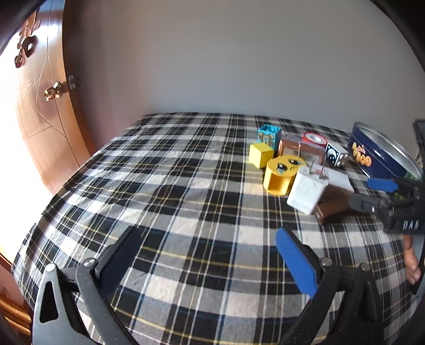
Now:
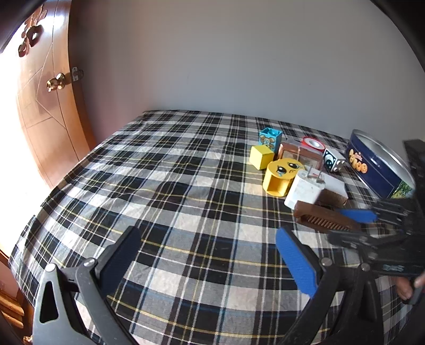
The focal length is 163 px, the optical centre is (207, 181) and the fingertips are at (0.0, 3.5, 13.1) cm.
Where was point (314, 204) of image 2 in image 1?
[318, 201]
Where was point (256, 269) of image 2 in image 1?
[257, 273]
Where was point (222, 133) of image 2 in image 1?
[221, 133]
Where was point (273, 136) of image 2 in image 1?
[273, 132]
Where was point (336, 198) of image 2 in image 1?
[342, 194]
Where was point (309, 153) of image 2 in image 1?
[310, 148]
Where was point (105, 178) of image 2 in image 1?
[103, 184]
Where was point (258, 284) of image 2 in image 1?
[259, 289]
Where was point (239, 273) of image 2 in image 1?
[239, 278]
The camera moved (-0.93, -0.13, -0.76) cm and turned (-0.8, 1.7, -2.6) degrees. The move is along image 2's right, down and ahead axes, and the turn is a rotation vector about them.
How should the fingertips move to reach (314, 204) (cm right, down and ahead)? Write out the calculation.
Same point in image 1: (318, 201)
Lens distortion: too large to triangulate
Depth ≈ 19.1 cm
Right of the camera ≈ 15.1 cm
Down from the camera ≈ 3.2 cm
From the fingertips = (right, down, depth) − fingertips = (15.1, 3.2, 19.1) − (0.0, 3.5, 13.1) = (15.1, -0.3, 6.0) cm
Between the fingers? no
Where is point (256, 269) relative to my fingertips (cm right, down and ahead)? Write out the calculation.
Same point in image 1: (257, 273)
Lens distortion: too large to triangulate
Depth ≈ 13.1 cm
Right of the camera ≈ 4.6 cm
Down from the camera ≈ 8.2 cm
From the fingertips = (right, down, depth) − fingertips = (4.6, 8.2, 13.1) − (0.0, 3.5, 13.1) = (4.6, 4.7, 0.0) cm
Between the fingers? no
